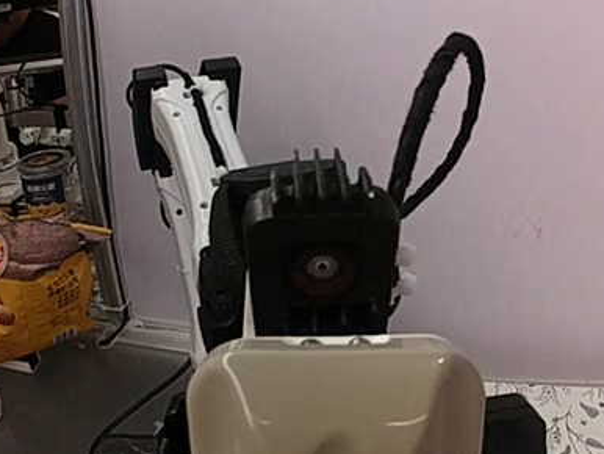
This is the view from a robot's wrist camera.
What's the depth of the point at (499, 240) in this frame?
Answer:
Estimated at 64.7 cm.
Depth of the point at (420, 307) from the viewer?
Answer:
It's about 71.2 cm away.
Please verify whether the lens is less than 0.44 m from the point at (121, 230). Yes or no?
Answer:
No
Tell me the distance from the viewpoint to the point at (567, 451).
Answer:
Somewhere near 54.9 cm.
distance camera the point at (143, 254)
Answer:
It's about 74.3 cm away.
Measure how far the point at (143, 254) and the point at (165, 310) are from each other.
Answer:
~9.8 cm
